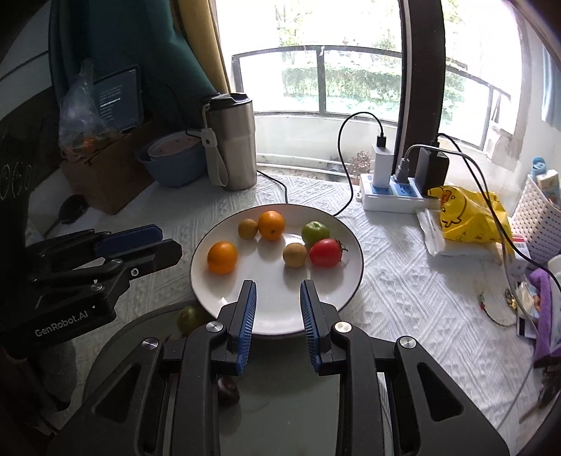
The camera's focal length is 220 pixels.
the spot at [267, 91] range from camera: 63.8 inches
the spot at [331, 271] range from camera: 8.6 inches
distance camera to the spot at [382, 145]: 11.0 inches
